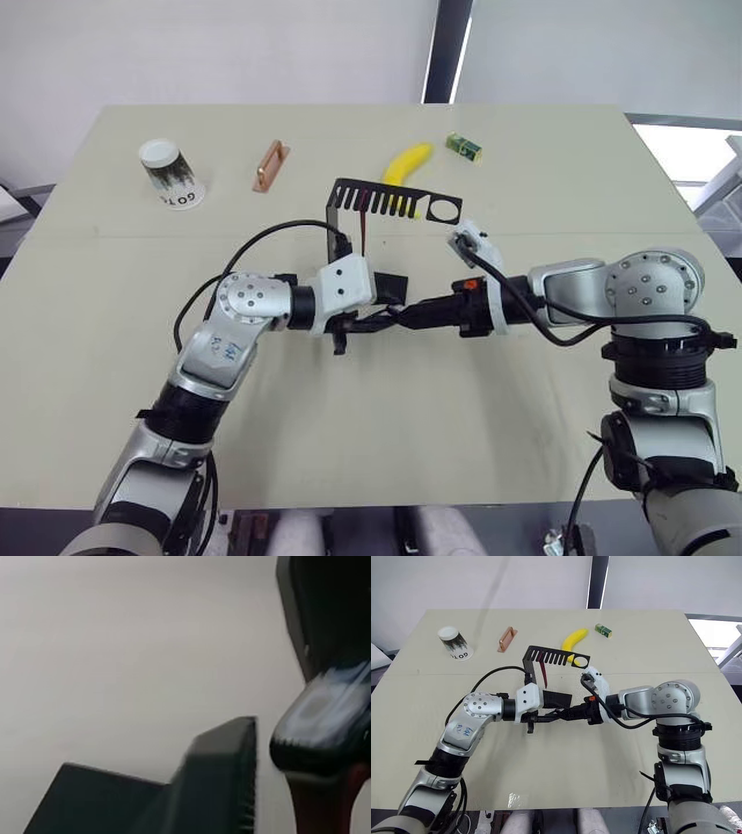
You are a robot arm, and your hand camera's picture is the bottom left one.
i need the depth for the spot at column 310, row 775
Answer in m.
0.079 meters
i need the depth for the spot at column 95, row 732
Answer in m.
0.223 meters
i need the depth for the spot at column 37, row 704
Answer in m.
0.246 meters
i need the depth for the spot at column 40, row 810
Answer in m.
0.201 meters
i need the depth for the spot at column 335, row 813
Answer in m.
0.081 meters
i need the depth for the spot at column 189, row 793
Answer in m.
0.072 meters
